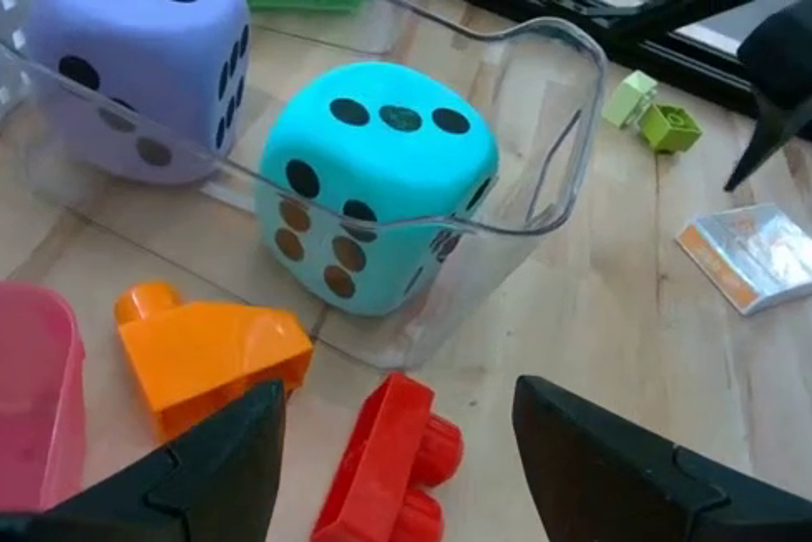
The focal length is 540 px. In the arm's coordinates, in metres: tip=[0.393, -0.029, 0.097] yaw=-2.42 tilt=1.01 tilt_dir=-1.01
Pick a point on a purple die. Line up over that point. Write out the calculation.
Purple die: at (153, 52)
Where the gripper would land: (317, 523)
Gap right in the image ≈ -0.086 m
Gap up in the image ≈ 0.160 m
Image right, in the arm's axes = (cos(yaw), sin(yaw)) = (cos(-2.42), sin(-2.42)) = (-0.751, -0.661)
Image up, in the arm's axes = (-sin(yaw), cos(yaw)) = (0.661, -0.751)
Move = gap right × image right + gap up × image up = -0.086 × (-0.751, -0.661) + 0.160 × (0.661, -0.751) = (0.170, -0.063) m
Target = tip + move = (0.393, -0.029) + (0.170, -0.063) = (0.563, -0.092) m
Distance to move = √(0.170² + (-0.063)²) = 0.181 m
Lined up before the move (within 0.02 m)? 0.181 ≥ 0.02, so no
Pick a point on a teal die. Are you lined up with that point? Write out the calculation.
Teal die: at (381, 147)
Where the gripper would land: (317, 523)
Gap right in the image ≈ 0.005 m
Gap up in the image ≈ 0.118 m
Image right, in the arm's axes = (cos(yaw), sin(yaw)) = (cos(-2.42), sin(-2.42)) = (-0.751, -0.661)
Image up, in the arm's axes = (-sin(yaw), cos(yaw)) = (0.661, -0.751)
Move = gap right × image right + gap up × image up = 0.005 × (-0.751, -0.661) + 0.118 × (0.661, -0.751) = (0.074, -0.092) m
Target = tip + move = (0.393, -0.029) + (0.074, -0.092) = (0.467, -0.121) m
Distance to move = √(0.074² + (-0.092)²) = 0.118 m
Lined up (within 0.02 m)? 0.118 ≥ 0.02, so no
